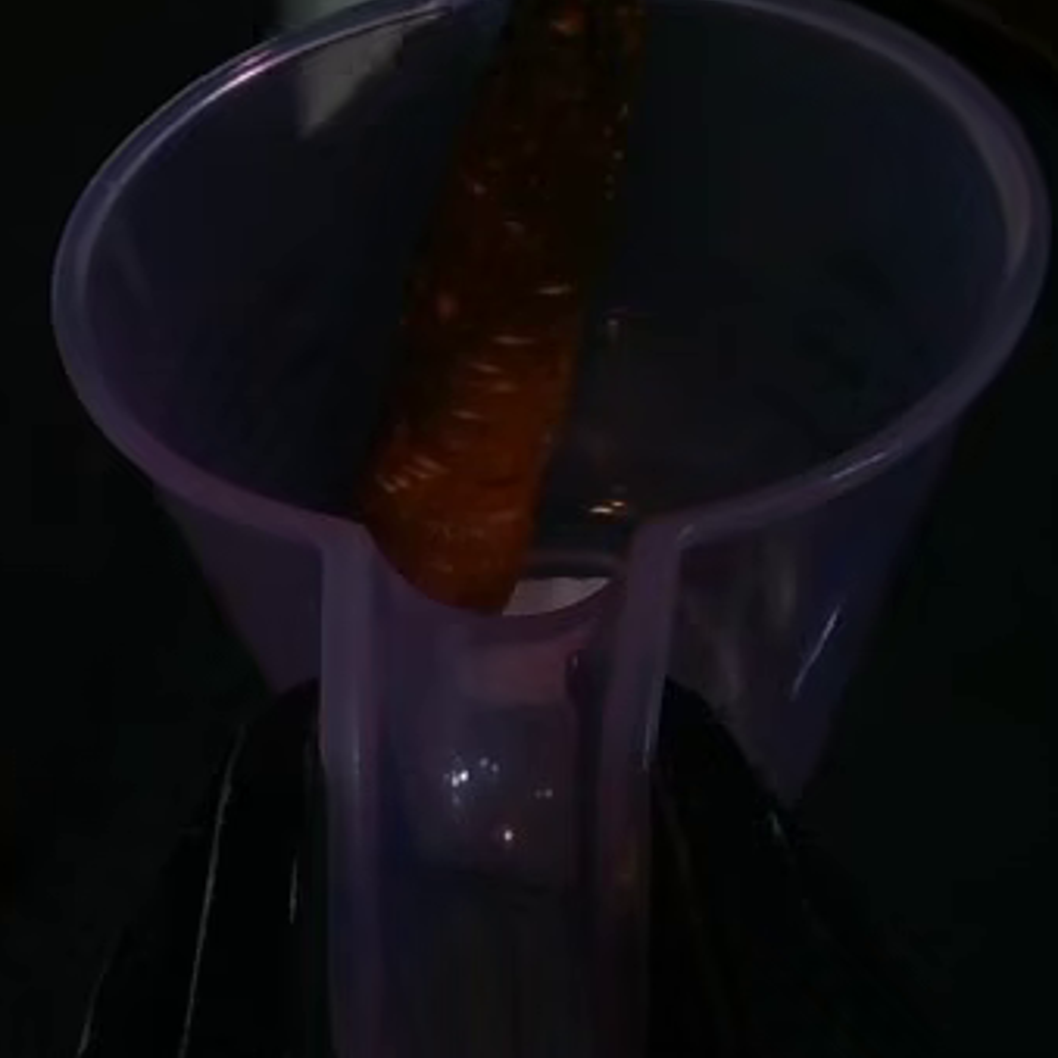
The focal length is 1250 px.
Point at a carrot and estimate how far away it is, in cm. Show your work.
Pixel: (507, 288)
Endpoints: (444, 182), (609, 230)
Span in the image = sqrt((609 - 444)^2 + (230 - 182)^2) = 172 px
Physical span ≈ 1.6 cm
Distance from the camera = focal length * physical span / span in the image = 1250 * 1.6 / 172 = 11.6 cm
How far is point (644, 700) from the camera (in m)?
0.086
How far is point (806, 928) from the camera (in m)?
0.072
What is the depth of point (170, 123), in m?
0.143
